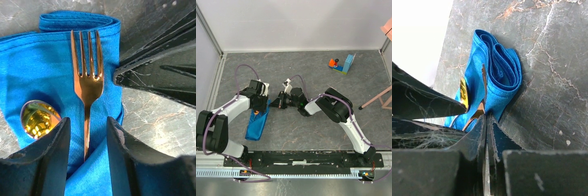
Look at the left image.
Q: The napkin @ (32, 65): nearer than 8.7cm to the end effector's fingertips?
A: yes
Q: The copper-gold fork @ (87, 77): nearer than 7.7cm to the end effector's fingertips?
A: yes
